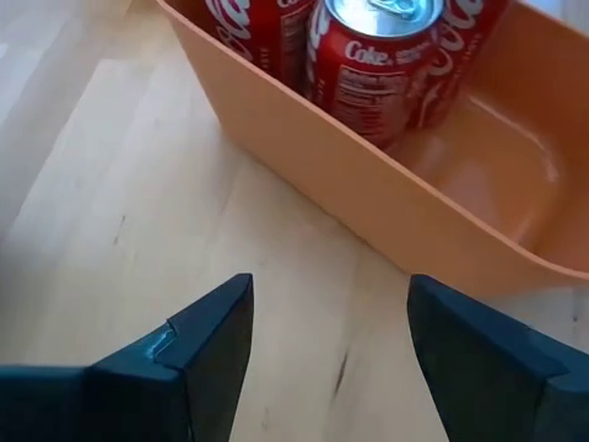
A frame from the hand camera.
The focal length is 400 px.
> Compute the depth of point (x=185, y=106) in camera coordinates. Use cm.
About 30.9 cm.
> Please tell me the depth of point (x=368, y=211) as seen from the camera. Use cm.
Looks like 21.3 cm.
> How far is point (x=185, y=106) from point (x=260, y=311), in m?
About 0.171 m apart.
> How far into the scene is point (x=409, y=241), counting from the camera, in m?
0.205 m or so.
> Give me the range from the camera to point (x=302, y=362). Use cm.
The depth is 23.8 cm.
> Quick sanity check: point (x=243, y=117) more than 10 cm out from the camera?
yes
